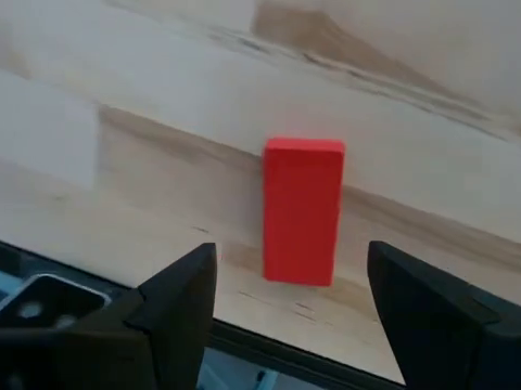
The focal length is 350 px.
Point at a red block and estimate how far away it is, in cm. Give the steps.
Location: (302, 211)
Endpoints: (262, 210), (339, 213)
Span in the image = sqrt((339 - 262)^2 + (213 - 210)^2) = 77 px
Physical span: about 3.0 cm
Distance from the camera = focal length * physical span / span in the image = 350 * 3.0 / 77 = 13.6 cm
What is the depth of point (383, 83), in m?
0.126
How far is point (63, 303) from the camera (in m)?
0.166
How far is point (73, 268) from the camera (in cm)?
19.0
